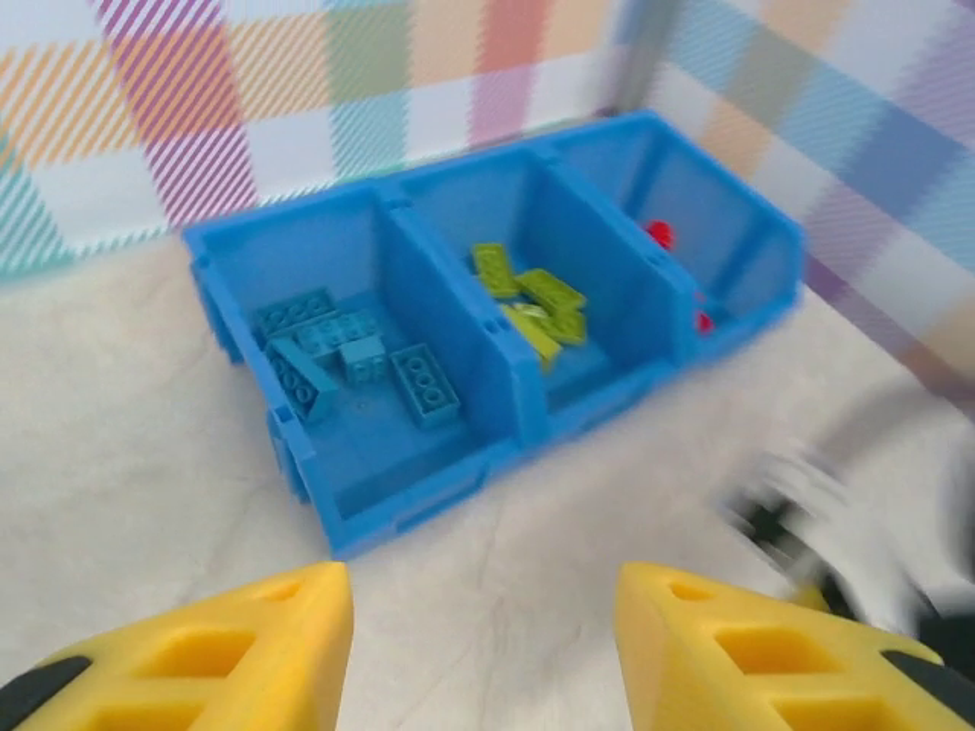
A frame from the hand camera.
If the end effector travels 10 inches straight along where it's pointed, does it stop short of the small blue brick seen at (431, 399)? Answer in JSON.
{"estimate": true}
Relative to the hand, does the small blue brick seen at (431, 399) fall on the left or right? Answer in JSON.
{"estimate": "left"}
